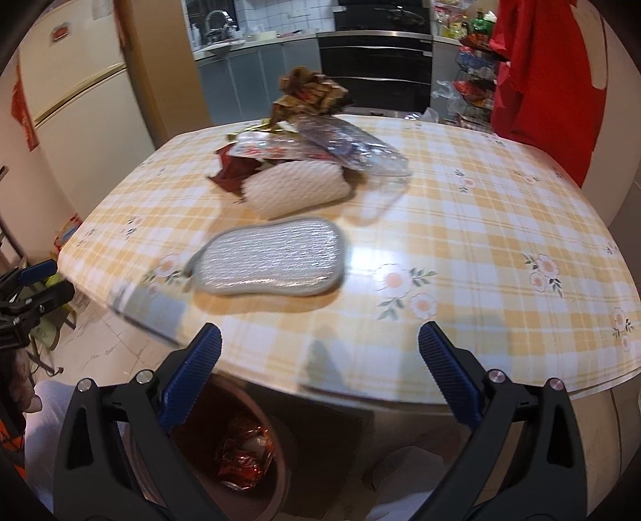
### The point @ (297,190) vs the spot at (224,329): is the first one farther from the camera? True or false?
true

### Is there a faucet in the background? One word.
Yes

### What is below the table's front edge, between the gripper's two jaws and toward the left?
It is a reddish-brown bin with some shiny red packaging inside.

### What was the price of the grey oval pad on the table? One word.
Unknown

